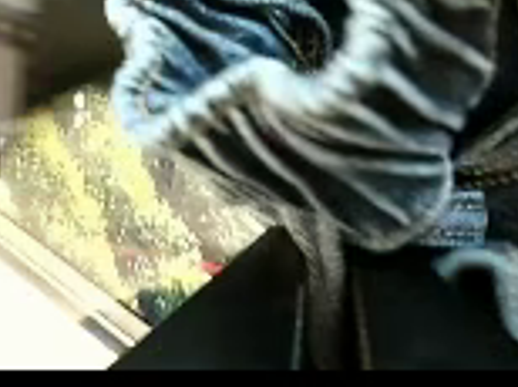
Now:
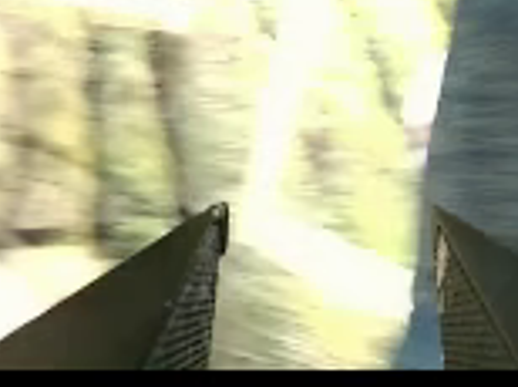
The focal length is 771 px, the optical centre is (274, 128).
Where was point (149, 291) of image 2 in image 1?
on the gripper
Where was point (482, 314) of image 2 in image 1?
on the gripper
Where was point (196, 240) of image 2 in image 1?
on the gripper
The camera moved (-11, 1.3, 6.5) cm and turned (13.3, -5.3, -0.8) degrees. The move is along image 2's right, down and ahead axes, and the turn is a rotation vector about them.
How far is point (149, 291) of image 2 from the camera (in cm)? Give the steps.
Same point in image 1: it moves with the camera, so can't triangulate
Estimated depth: about 12.8 cm
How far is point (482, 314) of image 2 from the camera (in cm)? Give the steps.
Same point in image 1: it moves with the camera, so can't triangulate
Estimated depth: about 14.1 cm
